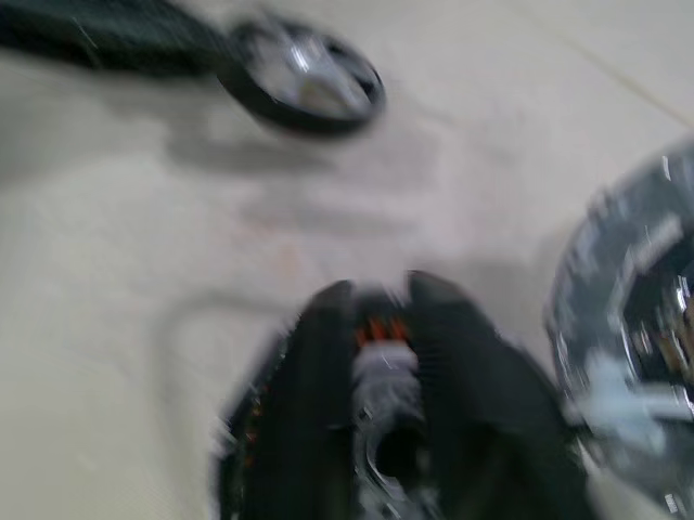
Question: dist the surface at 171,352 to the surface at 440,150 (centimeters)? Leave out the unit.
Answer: 14.4

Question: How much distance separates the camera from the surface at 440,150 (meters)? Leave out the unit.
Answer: 0.199

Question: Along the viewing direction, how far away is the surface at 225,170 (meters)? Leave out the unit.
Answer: 0.163

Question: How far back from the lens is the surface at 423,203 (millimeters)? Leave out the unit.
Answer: 180

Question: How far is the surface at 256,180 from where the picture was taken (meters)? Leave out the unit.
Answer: 0.165

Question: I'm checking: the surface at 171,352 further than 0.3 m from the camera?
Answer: no

